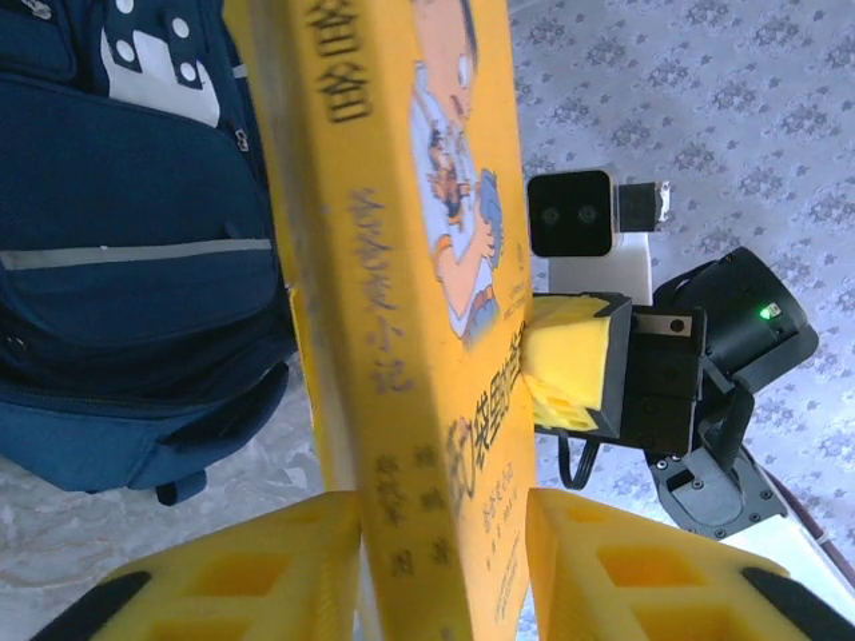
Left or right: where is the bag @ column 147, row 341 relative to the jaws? Left.
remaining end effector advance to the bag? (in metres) About 0.200 m.
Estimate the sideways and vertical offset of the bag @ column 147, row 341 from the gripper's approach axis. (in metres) Left: 0.172 m, down: 0.070 m.
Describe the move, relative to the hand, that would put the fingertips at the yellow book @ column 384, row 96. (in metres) Left: 0.008 m, up: 0.069 m, forward: 0.007 m.
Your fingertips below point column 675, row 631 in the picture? No.
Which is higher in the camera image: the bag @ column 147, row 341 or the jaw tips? The bag @ column 147, row 341.
